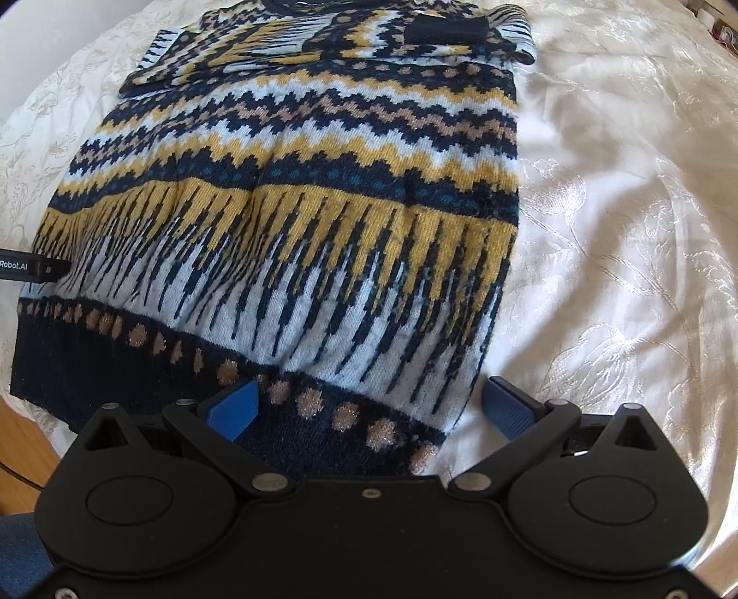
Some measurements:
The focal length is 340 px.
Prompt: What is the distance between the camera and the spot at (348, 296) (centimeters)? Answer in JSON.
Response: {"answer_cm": 13}

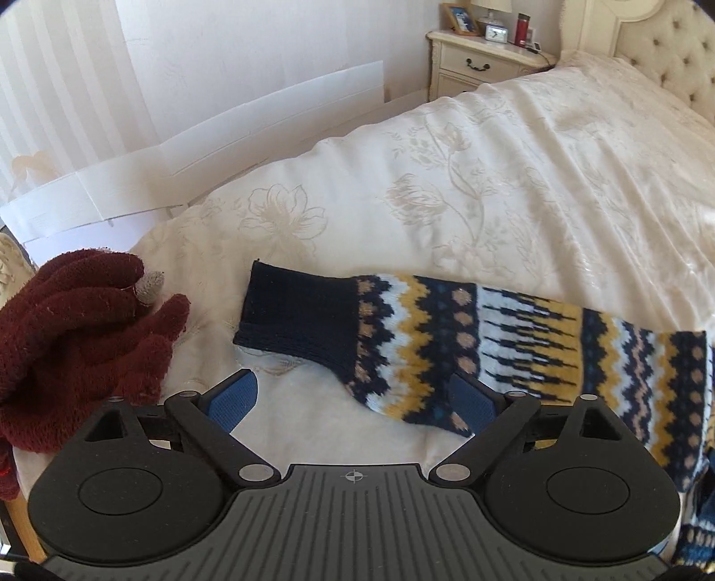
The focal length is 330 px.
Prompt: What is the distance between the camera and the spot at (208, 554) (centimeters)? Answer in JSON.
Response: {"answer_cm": 4}

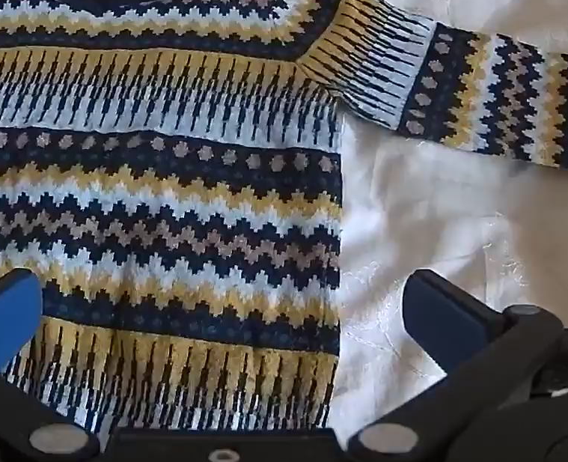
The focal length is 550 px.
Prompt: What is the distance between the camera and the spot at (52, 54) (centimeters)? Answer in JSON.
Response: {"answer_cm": 39}

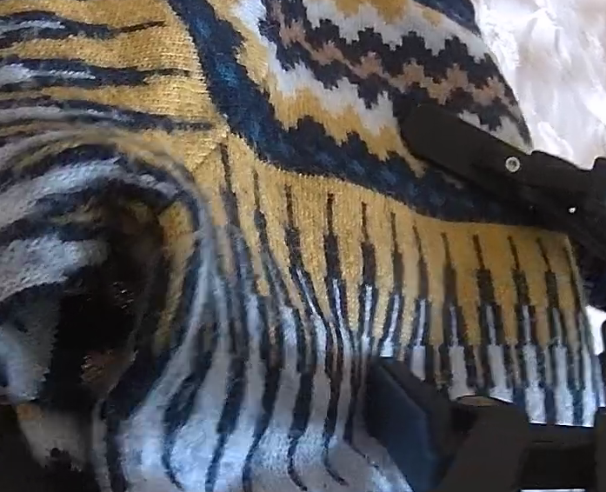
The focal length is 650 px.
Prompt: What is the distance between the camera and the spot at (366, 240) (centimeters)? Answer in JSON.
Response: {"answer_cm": 16}

